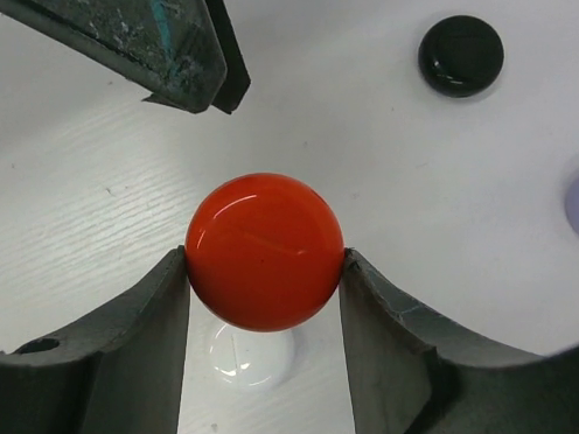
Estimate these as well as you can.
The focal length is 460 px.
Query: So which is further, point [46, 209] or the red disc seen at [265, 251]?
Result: Point [46, 209].
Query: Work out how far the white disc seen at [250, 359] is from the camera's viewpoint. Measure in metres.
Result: 0.241 metres.
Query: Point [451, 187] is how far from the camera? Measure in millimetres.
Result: 273 millimetres.
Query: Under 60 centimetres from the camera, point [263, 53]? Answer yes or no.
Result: Yes.
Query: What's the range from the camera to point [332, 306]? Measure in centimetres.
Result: 26.3 centimetres.
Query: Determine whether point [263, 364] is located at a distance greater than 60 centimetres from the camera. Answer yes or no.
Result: No.
